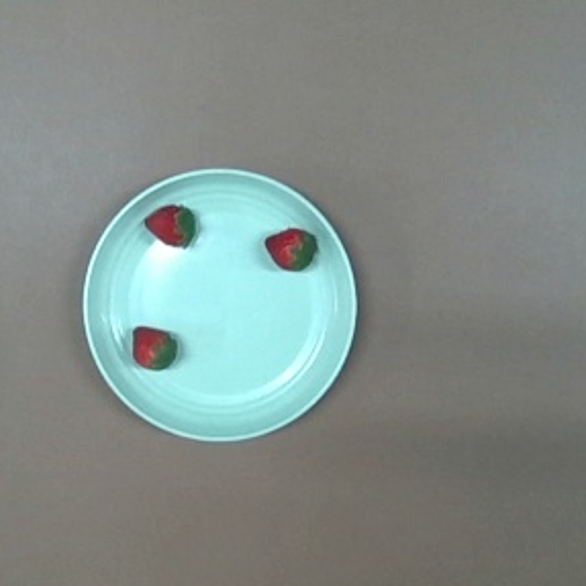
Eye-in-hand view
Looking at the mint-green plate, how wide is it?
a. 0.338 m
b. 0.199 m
b. 0.199 m
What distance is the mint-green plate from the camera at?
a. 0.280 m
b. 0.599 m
b. 0.599 m
